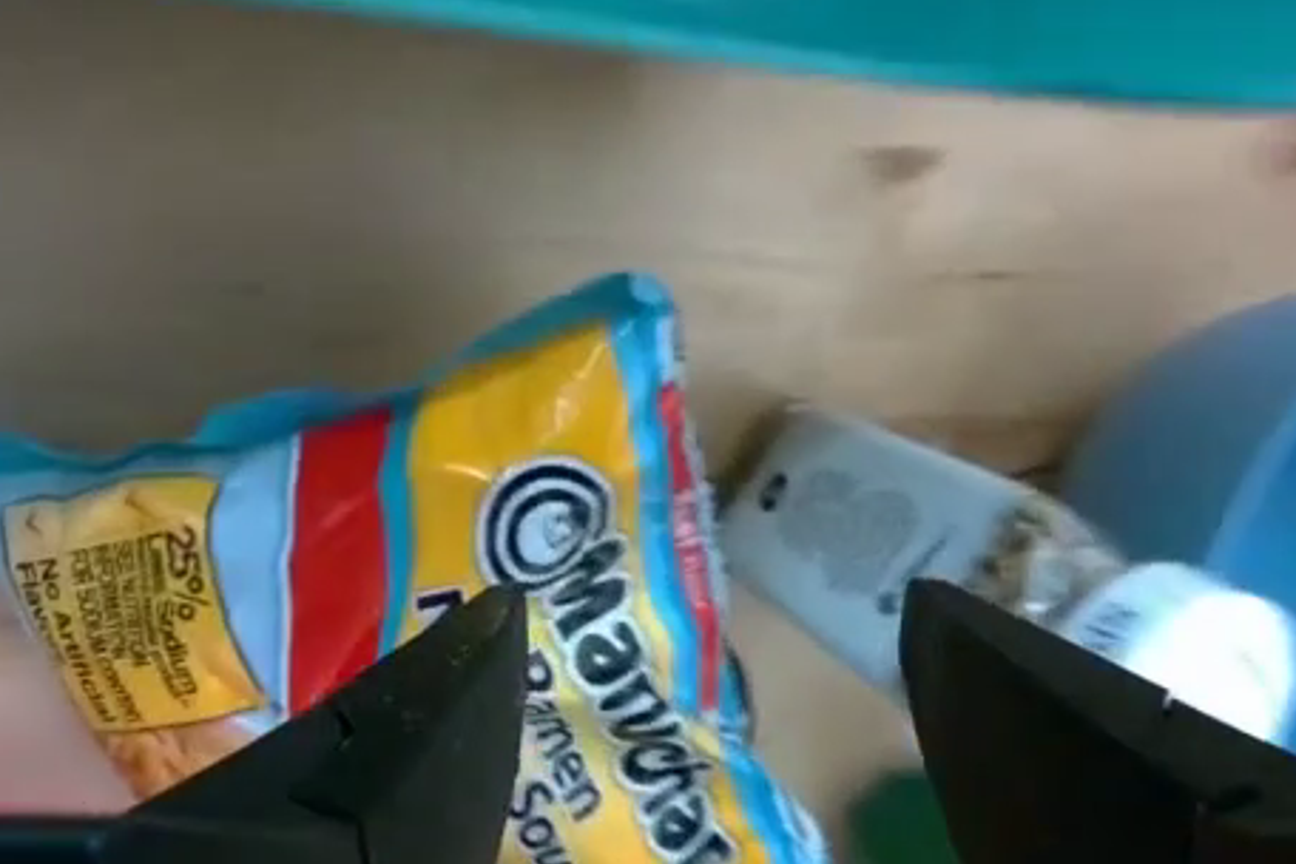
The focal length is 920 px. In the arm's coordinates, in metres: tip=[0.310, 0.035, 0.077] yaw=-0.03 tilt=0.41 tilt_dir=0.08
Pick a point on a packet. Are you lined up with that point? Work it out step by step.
Packet: at (225, 561)
Spot straight below the gripper: (612, 520)
Offset right in the image ≈ -0.055 m
Offset up in the image ≈ -0.003 m
Image right, in the arm's axes = (cos(yaw), sin(yaw)) = (cos(-0.03), sin(-0.03)) = (1.000, -0.030)
Image up, in the arm's axes = (-sin(yaw), cos(yaw)) = (0.030, 1.000)
Move = offset right × image right + offset up × image up = -0.055 × (1.000, -0.030) + (-0.003) × (0.030, 1.000) = (-0.055, -0.001) m
Goal = tip + move = (0.310, 0.035) + (-0.055, -0.001) = (0.255, 0.034) m
Distance to move = √((-0.055)² + (-0.001)²) = 0.055 m
Lined up (within 0.02 m)? 0.055 ≥ 0.02, so no
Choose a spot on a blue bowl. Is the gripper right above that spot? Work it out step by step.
Blue bowl: at (1217, 487)
Spot straight below the gripper: (612, 520)
Offset right in the image ≈ 0.125 m
Offset up in the image ≈ -0.009 m (as if seen from straight overhead; perspective puts the point's pixel above the landing spot)
Image right, in the arm's axes = (cos(yaw), sin(yaw)) = (cos(-0.03), sin(-0.03)) = (1.000, -0.030)
Image up, in the arm's axes = (-sin(yaw), cos(yaw)) = (0.030, 1.000)
Move = offset right × image right + offset up × image up = 0.125 × (1.000, -0.030) + (-0.009) × (0.030, 1.000) = (0.125, -0.013) m
Goal = tip + move = (0.310, 0.035) + (0.125, -0.013) = (0.435, 0.022) m
Distance to move = √(0.125² + (-0.013)²) = 0.126 m
Lined up (within 0.02 m)? 0.126 ≥ 0.02, so no
